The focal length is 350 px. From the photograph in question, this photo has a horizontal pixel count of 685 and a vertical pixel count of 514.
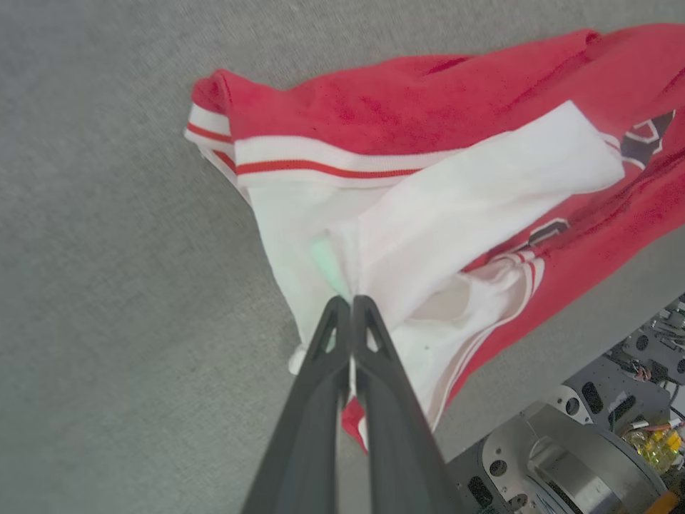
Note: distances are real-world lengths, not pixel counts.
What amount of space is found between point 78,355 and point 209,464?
0.337 feet

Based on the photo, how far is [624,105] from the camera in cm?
19.5

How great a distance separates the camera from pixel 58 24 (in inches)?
7.51

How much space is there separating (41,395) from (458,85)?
11.70 inches

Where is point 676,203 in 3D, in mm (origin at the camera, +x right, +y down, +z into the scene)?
(243, -39, 235)

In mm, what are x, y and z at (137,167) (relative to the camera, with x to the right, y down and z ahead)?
(-115, -51, 199)

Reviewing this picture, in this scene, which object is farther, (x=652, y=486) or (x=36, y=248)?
(x=652, y=486)

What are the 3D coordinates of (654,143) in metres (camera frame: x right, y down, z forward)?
(0.216, -0.079, 0.224)

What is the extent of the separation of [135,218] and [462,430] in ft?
0.84

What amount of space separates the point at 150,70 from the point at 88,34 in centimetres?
4.0

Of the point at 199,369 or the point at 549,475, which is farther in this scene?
the point at 549,475

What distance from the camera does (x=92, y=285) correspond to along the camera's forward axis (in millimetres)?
202

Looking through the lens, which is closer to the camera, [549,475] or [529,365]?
[529,365]

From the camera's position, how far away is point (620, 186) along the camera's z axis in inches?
8.84

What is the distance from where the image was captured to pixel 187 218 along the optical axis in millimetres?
203

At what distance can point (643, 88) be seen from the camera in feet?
0.64

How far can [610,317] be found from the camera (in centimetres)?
25.7

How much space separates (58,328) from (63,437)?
67 millimetres

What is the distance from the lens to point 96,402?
0.21 metres

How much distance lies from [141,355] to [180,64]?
6.67 inches

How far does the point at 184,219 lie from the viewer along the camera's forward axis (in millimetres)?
203
